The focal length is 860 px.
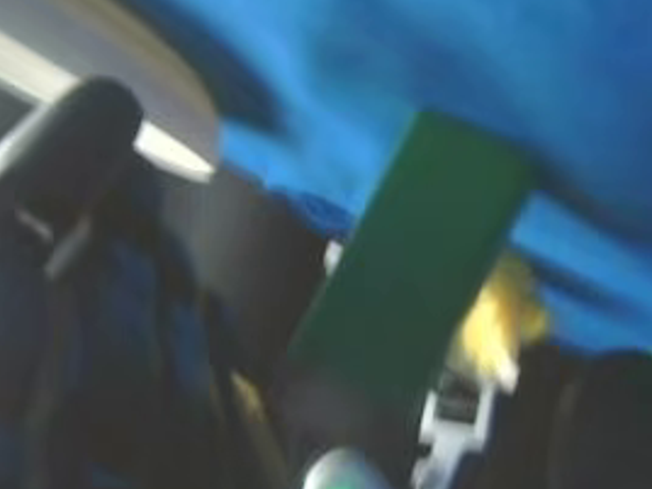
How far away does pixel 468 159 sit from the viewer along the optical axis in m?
0.139

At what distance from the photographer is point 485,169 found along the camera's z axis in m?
0.139

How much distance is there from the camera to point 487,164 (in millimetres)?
139

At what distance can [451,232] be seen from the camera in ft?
0.463
